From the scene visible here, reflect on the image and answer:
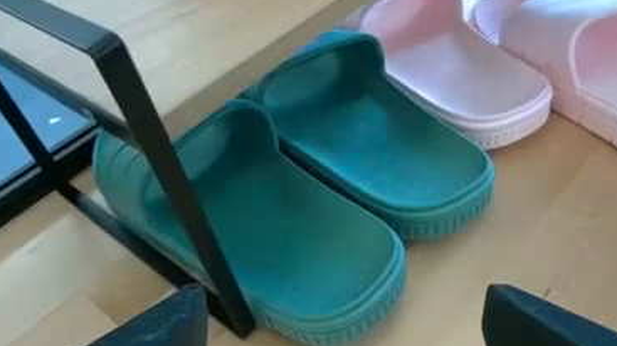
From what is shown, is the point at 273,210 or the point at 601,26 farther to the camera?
the point at 601,26

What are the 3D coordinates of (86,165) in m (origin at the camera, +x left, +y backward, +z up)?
(0.175, -0.423, 0.006)

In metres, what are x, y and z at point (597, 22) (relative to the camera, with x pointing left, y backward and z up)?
(-0.198, -0.390, 0.102)

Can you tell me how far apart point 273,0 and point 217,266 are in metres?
0.12

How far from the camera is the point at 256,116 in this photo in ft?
1.19

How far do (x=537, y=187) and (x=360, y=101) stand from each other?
0.424ft

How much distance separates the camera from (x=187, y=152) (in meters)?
0.36

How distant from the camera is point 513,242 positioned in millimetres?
311

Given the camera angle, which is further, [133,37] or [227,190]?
[227,190]

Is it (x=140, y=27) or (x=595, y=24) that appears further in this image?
(x=595, y=24)

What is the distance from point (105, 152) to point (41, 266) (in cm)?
8.8

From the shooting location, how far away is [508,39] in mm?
423

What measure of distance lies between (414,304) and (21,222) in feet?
0.93

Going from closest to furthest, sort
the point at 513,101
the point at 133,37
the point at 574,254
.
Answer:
the point at 133,37, the point at 574,254, the point at 513,101

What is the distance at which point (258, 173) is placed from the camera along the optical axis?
352mm

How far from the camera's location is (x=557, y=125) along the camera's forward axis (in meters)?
0.38

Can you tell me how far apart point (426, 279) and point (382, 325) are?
0.04 m

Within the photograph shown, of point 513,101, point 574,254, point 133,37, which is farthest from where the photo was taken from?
point 513,101

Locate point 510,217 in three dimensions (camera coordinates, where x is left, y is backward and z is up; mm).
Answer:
(-119, -325, -27)

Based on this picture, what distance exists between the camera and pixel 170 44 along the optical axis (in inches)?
9.12

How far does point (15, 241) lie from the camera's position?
14.64 inches

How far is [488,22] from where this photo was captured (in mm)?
443

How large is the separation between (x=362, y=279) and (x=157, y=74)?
137 millimetres
